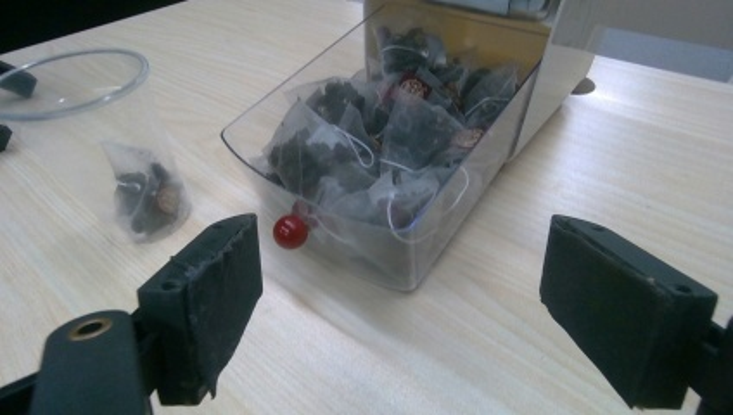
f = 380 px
The red knob is approximately 1.6 centimeters in width.
The distance between the lens and the red knob is 18.4 centimeters.
